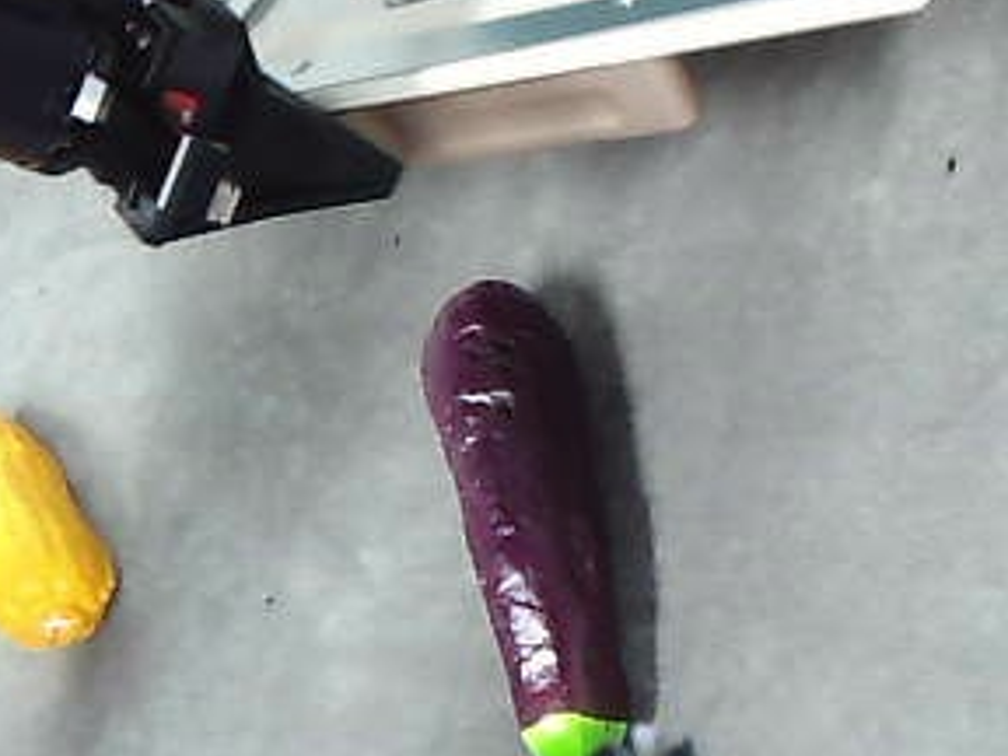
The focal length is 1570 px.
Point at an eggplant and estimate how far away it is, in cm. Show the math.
Location: (505, 400)
Edges: (471, 547), (599, 510)
Apparent size = √((599 − 471)² + (547 − 510)²) = 133 px
Physical size ≈ 3.9 cm
Distance from the camera = focal length × physical size / apparent size = 1570 × 3.9 / 133 = 46.0 cm
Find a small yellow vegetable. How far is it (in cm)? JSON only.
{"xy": [33, 551], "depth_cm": 58.3}
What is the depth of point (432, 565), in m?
0.511
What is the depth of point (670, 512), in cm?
46.2
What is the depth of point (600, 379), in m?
0.492
